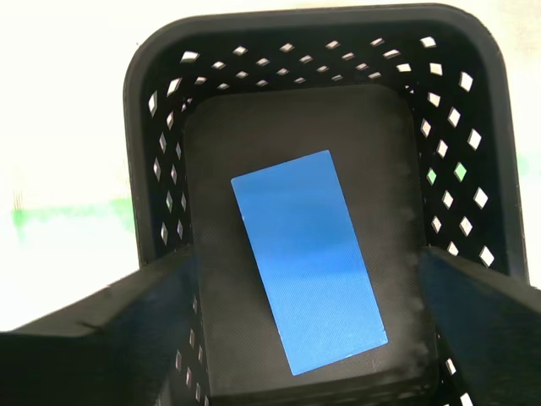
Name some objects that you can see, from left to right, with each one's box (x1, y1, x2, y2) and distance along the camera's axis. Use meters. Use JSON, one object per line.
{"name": "black plastic basket", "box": [124, 5, 527, 405], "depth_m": 0.175}
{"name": "blue rectangular box", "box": [232, 151, 387, 375], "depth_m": 0.128}

